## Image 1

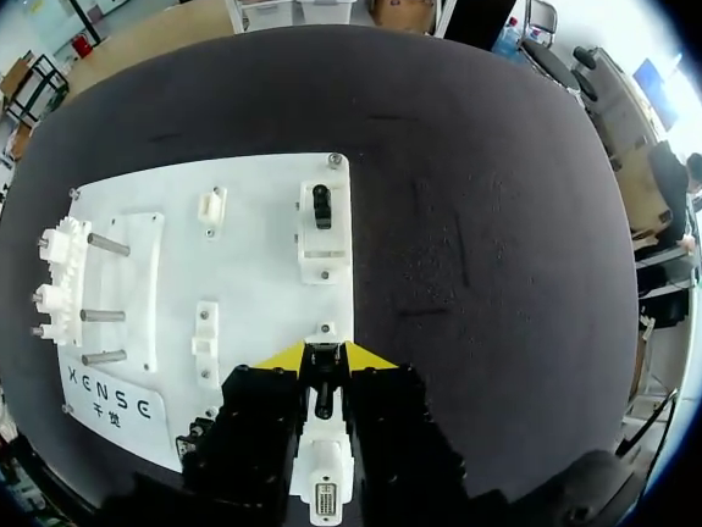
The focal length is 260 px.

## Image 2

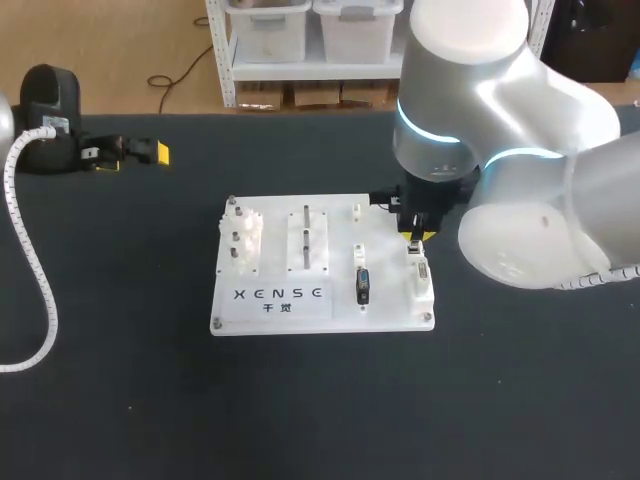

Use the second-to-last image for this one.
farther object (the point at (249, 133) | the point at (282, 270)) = point at (249, 133)
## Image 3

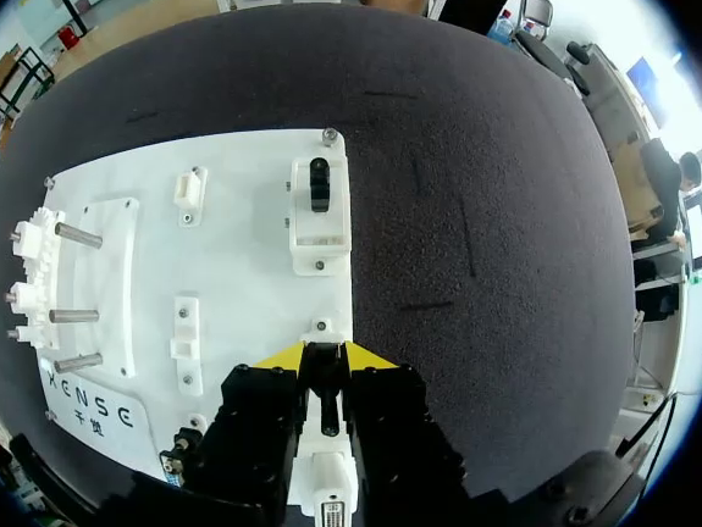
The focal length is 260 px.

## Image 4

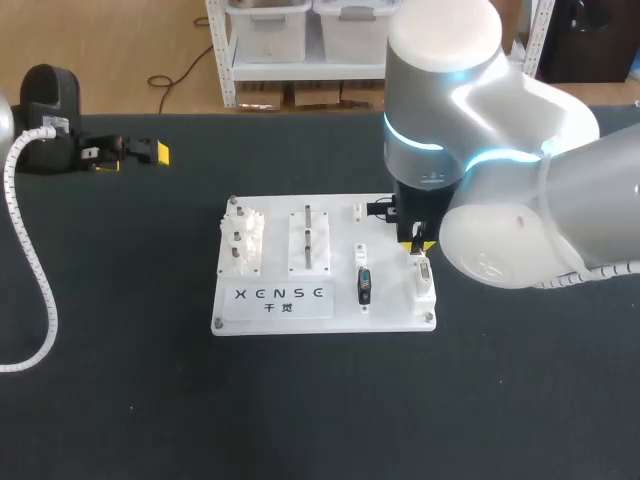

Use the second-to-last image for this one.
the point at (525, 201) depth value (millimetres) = 175
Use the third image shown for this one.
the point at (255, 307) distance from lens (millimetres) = 130
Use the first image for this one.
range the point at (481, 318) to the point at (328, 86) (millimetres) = 233
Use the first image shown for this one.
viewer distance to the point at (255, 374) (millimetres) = 73
